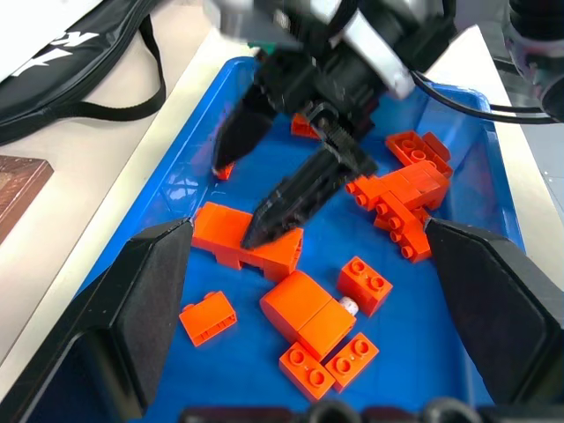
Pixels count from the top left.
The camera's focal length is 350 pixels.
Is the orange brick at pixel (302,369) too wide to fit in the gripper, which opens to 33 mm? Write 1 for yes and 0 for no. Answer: 0
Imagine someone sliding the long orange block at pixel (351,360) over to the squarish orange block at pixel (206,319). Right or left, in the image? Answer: left
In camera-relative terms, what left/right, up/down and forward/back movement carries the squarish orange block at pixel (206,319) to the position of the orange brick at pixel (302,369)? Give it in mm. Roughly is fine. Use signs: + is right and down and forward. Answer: (+55, +20, -20)
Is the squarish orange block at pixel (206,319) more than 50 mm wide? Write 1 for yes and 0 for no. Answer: 0
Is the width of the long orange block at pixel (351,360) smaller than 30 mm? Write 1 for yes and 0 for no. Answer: 1
